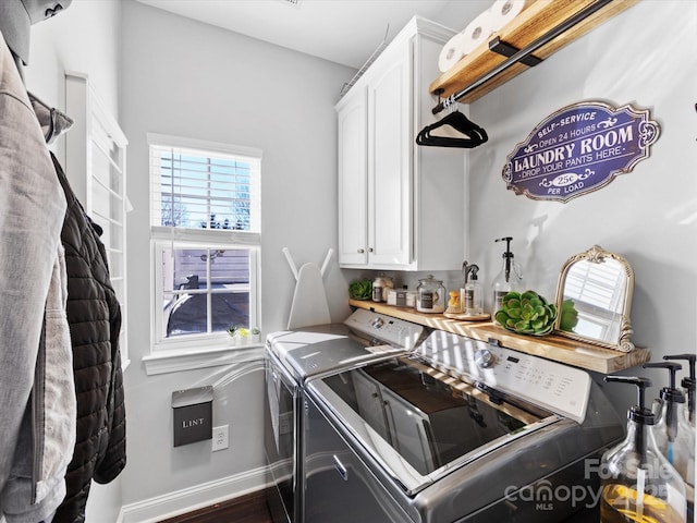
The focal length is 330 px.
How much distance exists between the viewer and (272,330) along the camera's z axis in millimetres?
2240

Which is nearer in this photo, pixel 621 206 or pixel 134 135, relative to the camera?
pixel 621 206

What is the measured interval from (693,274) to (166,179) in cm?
244

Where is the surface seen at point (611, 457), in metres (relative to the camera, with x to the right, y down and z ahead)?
(0.65, 0.48, 0.80)

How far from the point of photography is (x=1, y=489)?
536 millimetres

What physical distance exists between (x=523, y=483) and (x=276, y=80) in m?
2.48

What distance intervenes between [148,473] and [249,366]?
784 mm

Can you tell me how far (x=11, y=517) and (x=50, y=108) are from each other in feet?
2.70

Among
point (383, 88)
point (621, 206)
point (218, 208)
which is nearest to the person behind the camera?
point (621, 206)

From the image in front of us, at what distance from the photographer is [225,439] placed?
6.77 ft

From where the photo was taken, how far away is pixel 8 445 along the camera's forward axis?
0.53 meters

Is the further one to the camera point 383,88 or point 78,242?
point 383,88

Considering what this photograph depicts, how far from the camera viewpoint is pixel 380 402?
3.74 feet

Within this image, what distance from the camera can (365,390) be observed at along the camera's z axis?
1231 millimetres

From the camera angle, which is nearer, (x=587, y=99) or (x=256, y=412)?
(x=587, y=99)

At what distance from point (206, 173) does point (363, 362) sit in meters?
1.56

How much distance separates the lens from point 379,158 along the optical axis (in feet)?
6.15

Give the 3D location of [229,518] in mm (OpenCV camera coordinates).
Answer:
(-700, 1505, 1916)

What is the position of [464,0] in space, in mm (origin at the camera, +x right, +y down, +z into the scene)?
(630, -1416, 1772)

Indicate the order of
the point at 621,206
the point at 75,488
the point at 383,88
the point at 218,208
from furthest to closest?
the point at 218,208
the point at 383,88
the point at 621,206
the point at 75,488

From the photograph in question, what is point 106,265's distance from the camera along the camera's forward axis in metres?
1.01

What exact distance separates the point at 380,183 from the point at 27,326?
1.61 meters

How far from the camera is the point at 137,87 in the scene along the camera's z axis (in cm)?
189
